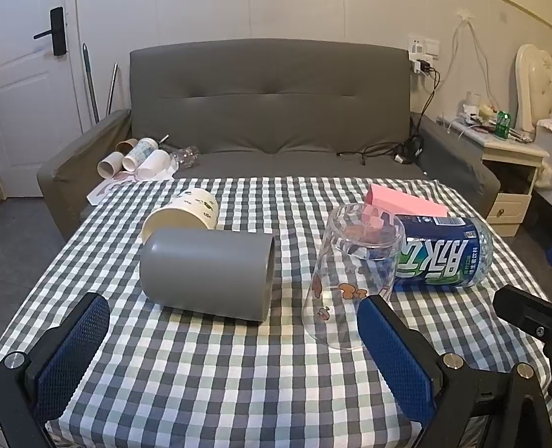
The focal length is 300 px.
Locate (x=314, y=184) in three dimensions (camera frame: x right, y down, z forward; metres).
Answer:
(0.060, -0.061, 0.462)

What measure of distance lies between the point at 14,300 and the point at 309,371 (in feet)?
3.86

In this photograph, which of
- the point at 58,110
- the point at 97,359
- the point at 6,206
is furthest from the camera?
the point at 6,206

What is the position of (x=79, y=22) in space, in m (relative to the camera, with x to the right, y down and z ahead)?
(-0.865, -0.930, 0.938)

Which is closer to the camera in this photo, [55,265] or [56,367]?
[56,367]

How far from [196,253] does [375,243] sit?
0.12m

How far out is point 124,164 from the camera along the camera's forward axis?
3.190ft

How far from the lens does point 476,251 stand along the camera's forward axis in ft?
0.78

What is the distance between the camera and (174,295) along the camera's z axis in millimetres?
218

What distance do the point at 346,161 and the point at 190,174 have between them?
56.5 cm

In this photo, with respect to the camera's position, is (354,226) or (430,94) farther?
(430,94)

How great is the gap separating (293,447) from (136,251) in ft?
0.84

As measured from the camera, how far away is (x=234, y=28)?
1034mm

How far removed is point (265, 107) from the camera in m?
1.10

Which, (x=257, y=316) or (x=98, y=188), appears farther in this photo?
(x=98, y=188)

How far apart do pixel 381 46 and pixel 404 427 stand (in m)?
1.26

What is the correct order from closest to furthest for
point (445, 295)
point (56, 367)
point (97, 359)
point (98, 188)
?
point (56, 367) → point (97, 359) → point (445, 295) → point (98, 188)

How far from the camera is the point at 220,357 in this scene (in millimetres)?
213

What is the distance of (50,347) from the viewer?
0.06 meters

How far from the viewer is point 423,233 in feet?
0.81

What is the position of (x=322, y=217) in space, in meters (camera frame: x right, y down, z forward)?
(0.060, -0.009, 0.389)

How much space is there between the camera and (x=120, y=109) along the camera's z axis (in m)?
1.19

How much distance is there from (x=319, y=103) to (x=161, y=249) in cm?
103.7
